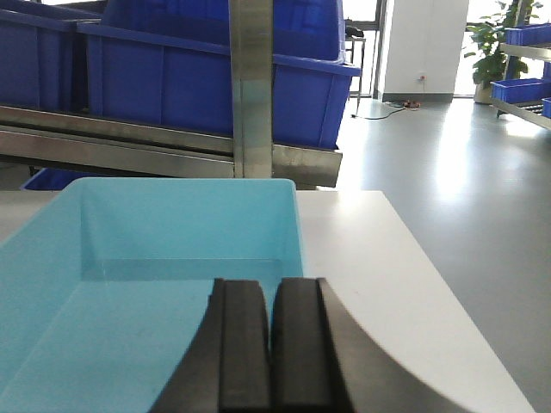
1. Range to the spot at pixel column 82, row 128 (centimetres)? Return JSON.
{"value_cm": 76.6}
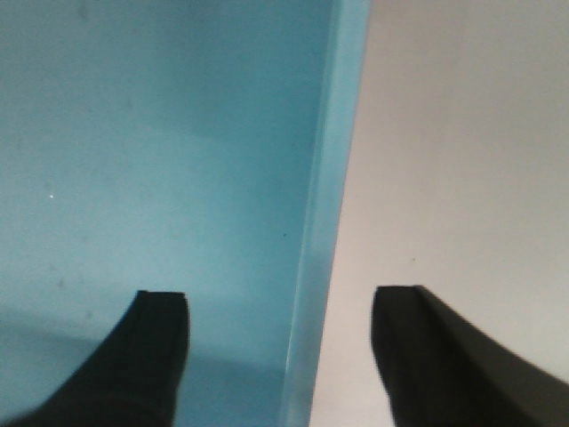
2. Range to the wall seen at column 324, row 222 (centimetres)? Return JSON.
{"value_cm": 16.0}
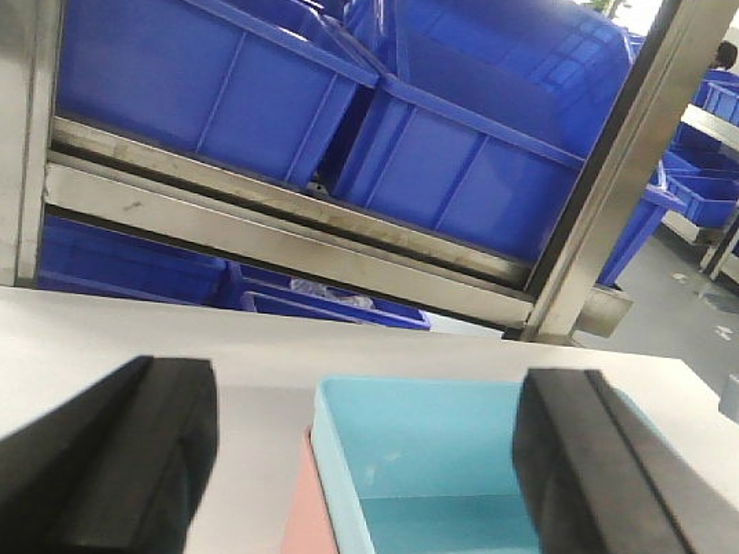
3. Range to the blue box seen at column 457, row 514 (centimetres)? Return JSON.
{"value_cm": 52.8}
